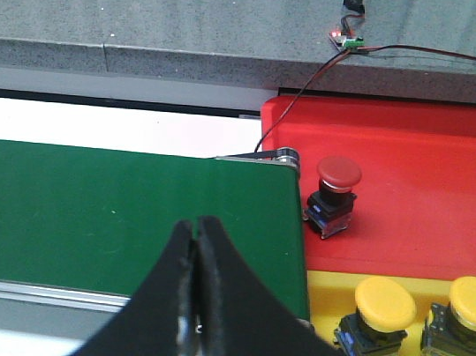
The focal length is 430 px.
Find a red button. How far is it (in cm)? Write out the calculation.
Pixel: (339, 171)
Edges: (318, 172), (360, 172)
Span in pixels = 360 − 318 = 42 px
True span ≈ 3.6 cm
Distance = focal length × true span / span in pixels = 430 × 3.6 / 42 = 36.9 cm
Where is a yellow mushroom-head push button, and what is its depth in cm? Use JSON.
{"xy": [386, 305], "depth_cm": 28.3}
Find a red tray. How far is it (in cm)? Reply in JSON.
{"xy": [413, 226], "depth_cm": 43.2}
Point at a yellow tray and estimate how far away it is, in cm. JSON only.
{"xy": [331, 289], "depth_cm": 34.9}
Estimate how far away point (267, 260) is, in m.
0.32
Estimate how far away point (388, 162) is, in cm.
50.7
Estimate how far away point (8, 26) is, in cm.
56.8
